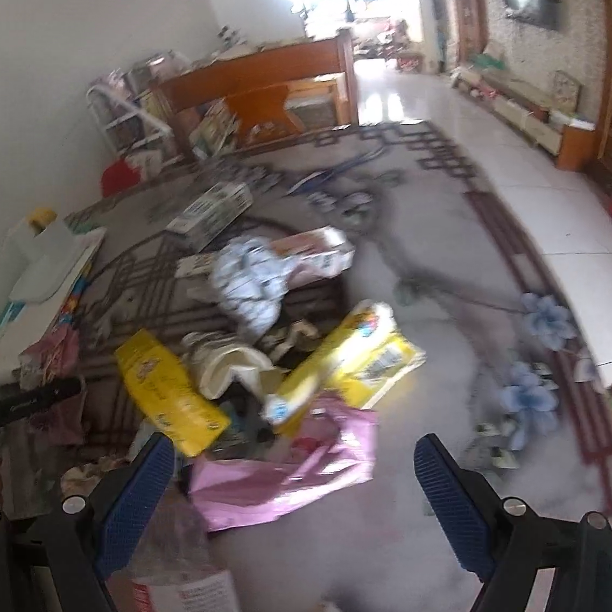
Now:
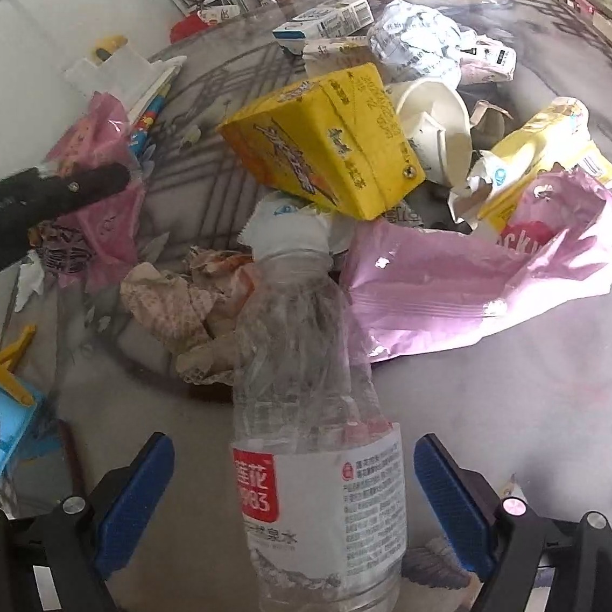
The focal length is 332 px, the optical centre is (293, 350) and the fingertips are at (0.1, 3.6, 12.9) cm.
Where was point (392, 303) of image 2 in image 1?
[212, 503]
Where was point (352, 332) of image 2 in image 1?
[191, 519]
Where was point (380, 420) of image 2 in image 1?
[208, 567]
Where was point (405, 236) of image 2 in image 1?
[213, 466]
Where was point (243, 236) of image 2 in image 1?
[131, 448]
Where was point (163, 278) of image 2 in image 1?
[84, 477]
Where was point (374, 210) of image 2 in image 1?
[195, 451]
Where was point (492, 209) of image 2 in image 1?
[288, 426]
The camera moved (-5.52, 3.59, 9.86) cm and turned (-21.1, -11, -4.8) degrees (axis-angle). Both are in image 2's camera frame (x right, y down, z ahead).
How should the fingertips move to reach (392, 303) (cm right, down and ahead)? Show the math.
Match in image 1: (212, 503)
Lens distortion: too large to triangulate
Depth by eye: about 12.2 cm
Right of the camera: about 3.8 cm
Down from the camera: about -1.8 cm
From the fingertips = (right, down, depth) - fingertips = (3.8, -1.8, 12.2) - (0.1, 3.6, 12.9) = (3.7, -5.4, -0.7) cm
Between the fingers? no
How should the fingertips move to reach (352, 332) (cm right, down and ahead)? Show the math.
Match in image 1: (191, 519)
Lens distortion: too large to triangulate
Depth by eye: about 12.3 cm
Right of the camera = (x - centre x) * depth / focal length = (352 - 293) * 12.3 / 332 = 2.2 cm
Down from the camera = (y - centre y) * depth / focal length = (332 - 350) * 12.3 / 332 = -0.7 cm
From the fingertips = (right, down, depth) - fingertips = (2.2, -0.7, 12.3) - (0.1, 3.6, 12.9) = (2.1, -4.3, -0.6) cm
Between the fingers? no
